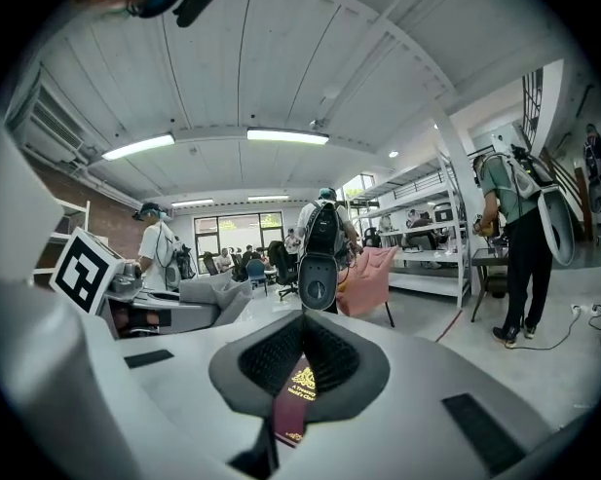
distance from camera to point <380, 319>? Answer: 1.47 m
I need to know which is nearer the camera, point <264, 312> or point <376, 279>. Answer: point <376, 279>
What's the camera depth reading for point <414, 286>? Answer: 1.77 m
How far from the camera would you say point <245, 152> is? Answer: 2.53 m
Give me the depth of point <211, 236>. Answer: 4.99 m
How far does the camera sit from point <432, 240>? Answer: 2.14 m
